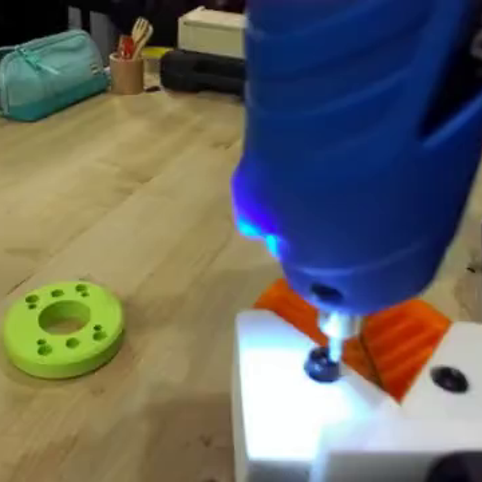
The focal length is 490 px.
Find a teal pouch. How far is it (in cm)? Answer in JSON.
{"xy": [44, 70], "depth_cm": 71.5}
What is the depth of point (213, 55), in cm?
86.5
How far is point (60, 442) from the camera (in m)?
0.301
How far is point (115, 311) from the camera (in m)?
0.372
